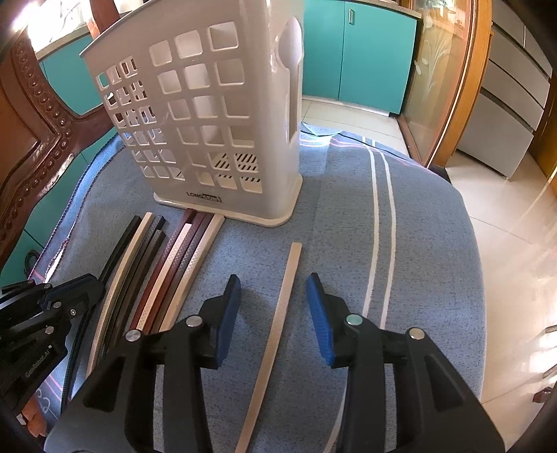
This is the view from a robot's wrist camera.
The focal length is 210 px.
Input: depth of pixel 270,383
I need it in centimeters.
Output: about 8.9 centimeters
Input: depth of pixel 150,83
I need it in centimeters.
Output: about 7.7 centimeters
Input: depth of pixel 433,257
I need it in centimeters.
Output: about 11.6 centimeters
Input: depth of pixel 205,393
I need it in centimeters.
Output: about 8.5 centimeters
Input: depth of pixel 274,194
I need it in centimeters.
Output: about 12.8 centimeters
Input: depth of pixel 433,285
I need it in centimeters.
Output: about 10.6 centimeters
